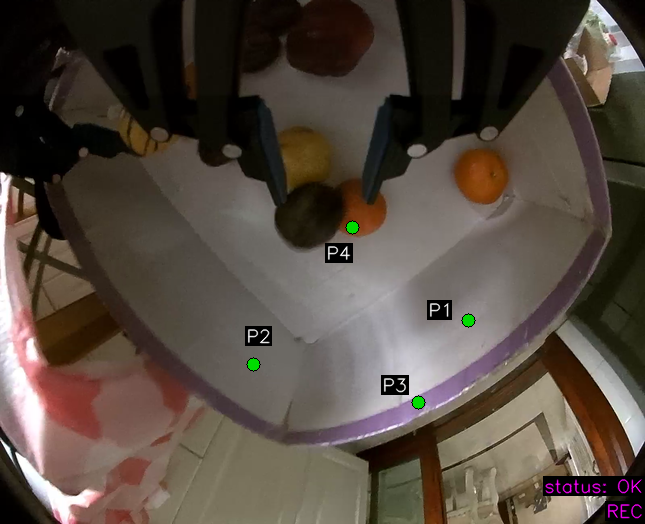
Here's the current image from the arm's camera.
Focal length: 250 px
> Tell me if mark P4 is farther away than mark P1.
yes
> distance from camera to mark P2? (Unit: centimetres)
approx. 17.1 cm
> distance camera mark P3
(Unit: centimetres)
approx. 11.1 cm
